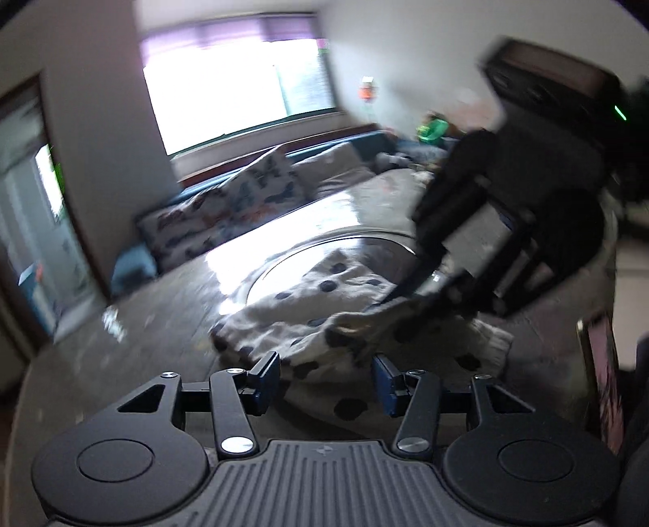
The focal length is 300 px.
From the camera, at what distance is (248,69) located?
7.840 ft

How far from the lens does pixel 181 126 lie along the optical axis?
2.292 meters

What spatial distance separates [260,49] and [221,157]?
1.304 metres

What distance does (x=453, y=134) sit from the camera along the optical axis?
6.770 feet

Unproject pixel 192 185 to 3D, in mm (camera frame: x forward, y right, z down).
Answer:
(1996, -983, -755)

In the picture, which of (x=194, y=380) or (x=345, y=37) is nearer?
(x=194, y=380)

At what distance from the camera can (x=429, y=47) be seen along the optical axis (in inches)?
71.21

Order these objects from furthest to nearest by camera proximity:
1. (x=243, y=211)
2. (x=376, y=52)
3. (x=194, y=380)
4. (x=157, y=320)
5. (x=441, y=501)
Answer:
1. (x=376, y=52)
2. (x=243, y=211)
3. (x=157, y=320)
4. (x=194, y=380)
5. (x=441, y=501)

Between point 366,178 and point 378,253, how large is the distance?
188.6cm

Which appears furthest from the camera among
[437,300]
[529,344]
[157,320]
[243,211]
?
[243,211]

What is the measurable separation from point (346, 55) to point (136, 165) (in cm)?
235.8

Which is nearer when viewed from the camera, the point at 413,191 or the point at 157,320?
the point at 157,320

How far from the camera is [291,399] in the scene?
22.3 cm

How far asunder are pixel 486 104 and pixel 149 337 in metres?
2.521

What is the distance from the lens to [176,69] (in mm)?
2034

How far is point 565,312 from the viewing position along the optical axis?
0.758 ft

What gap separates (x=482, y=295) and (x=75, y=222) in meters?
2.230

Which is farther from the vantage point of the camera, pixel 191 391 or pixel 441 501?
pixel 191 391

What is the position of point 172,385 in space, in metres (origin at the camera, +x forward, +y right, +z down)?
(0.094, -0.054, 0.035)

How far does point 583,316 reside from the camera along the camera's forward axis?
0.217 metres

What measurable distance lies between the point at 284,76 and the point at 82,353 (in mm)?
3233

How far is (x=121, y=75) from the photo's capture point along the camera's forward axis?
1314mm

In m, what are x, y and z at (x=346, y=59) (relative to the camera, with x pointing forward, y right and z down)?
(2.521, 0.220, -2.405)
